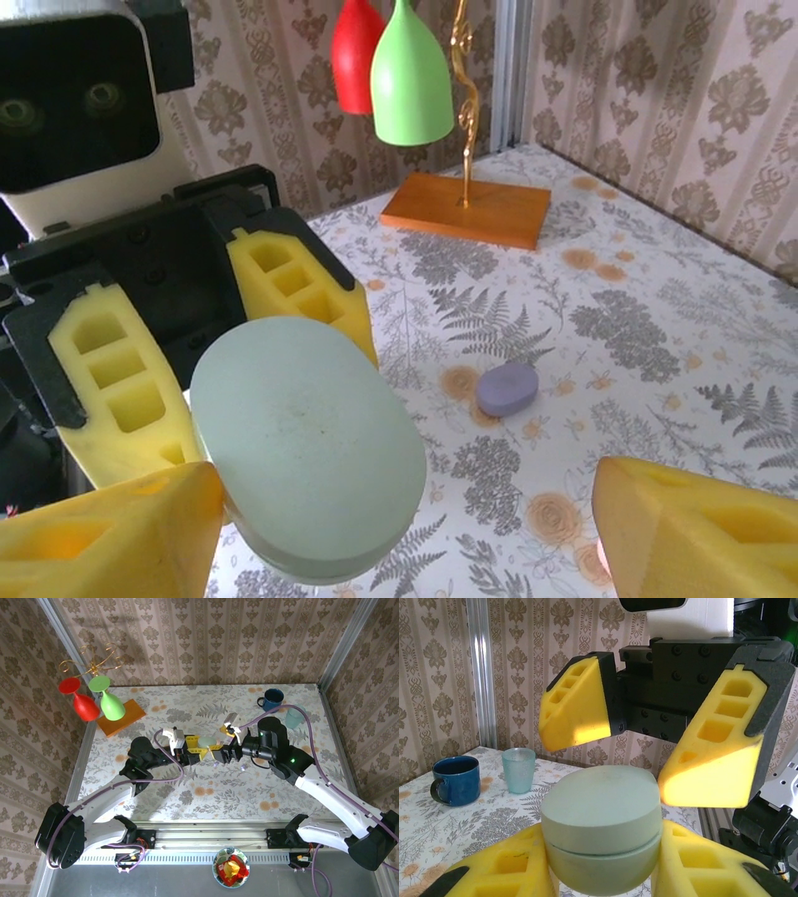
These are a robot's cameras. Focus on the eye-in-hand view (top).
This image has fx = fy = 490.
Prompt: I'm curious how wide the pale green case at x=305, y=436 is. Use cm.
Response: 3.9 centimetres

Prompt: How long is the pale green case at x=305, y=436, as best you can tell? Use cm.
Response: 5.8 centimetres

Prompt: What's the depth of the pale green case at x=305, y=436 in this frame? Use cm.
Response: 9.7 centimetres

